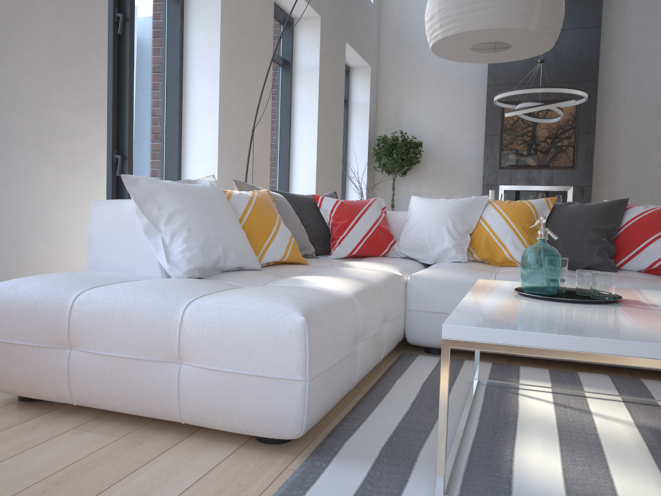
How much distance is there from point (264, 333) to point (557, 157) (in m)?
7.57

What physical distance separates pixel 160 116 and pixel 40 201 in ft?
6.17

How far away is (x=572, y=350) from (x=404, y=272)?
1.71 m

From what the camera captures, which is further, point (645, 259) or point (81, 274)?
point (645, 259)

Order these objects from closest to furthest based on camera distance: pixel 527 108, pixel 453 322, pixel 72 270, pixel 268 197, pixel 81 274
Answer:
pixel 453 322 < pixel 81 274 < pixel 268 197 < pixel 72 270 < pixel 527 108

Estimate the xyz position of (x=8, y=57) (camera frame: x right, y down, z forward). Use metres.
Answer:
(-1.54, -0.91, 2.74)

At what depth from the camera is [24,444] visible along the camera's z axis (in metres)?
1.66

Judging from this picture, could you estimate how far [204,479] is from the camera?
1.48 metres

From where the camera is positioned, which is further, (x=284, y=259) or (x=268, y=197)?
(x=268, y=197)

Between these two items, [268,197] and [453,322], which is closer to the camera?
[453,322]

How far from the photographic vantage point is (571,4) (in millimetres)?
8050

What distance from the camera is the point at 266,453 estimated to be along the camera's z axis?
1.65 meters

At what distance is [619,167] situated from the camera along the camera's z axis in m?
8.24

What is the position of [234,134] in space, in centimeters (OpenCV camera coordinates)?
(-82, -97, 489)

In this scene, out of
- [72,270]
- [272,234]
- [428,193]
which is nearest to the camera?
[272,234]

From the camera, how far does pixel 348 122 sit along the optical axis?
29.6 ft

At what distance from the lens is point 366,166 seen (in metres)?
8.97

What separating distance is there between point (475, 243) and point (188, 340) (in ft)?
6.96

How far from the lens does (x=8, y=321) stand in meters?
1.90

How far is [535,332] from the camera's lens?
1.27 metres

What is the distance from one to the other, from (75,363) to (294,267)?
1154 millimetres

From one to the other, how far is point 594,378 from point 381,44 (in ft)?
25.6

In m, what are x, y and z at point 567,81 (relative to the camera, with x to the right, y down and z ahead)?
(3.36, -2.35, 8.11)
